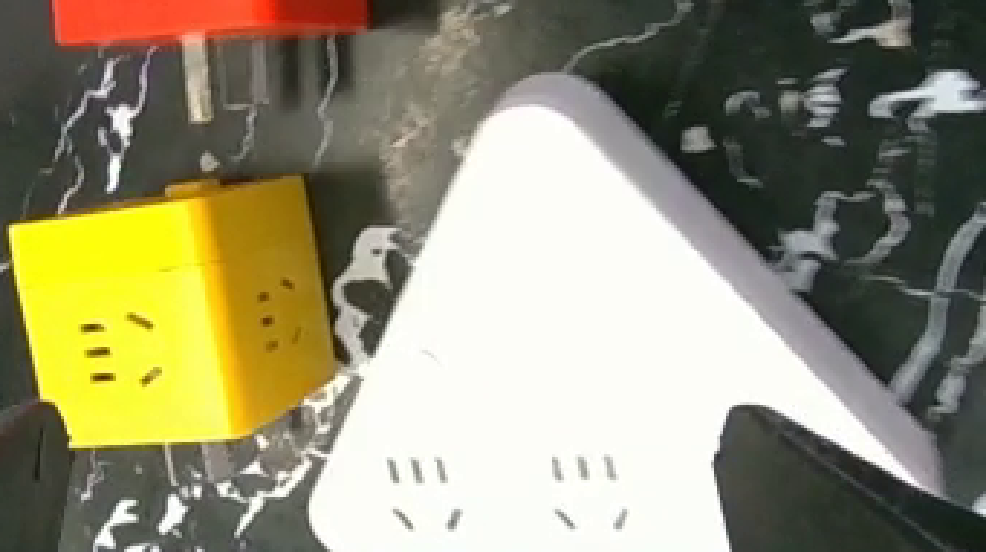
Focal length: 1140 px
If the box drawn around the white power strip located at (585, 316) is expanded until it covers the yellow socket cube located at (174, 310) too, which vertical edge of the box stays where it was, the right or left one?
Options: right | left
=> right
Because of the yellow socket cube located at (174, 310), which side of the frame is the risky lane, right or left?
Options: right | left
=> left
